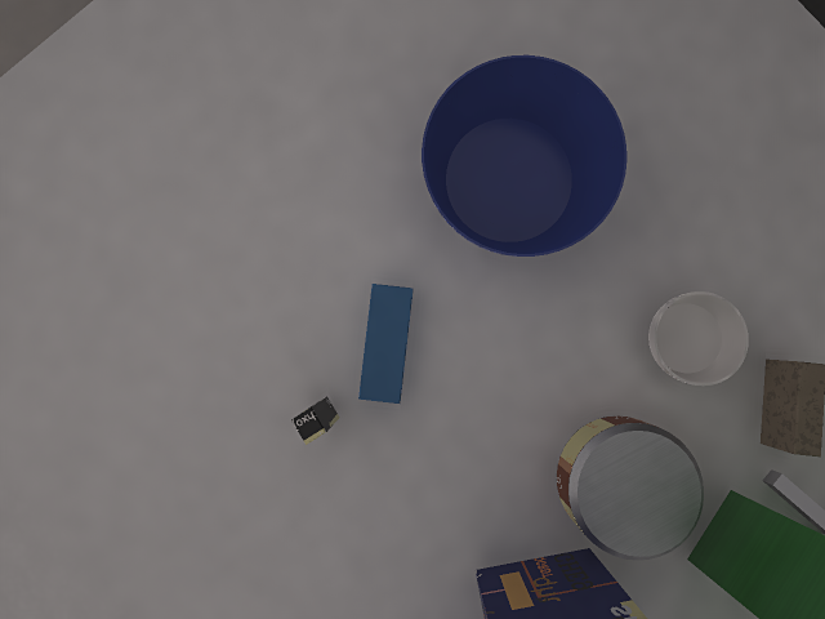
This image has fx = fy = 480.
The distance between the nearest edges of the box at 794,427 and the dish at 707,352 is 27 mm.
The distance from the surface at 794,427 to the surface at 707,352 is 66 mm.
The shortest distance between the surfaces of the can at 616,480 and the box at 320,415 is 153 mm.
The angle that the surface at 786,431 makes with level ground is 90 degrees.
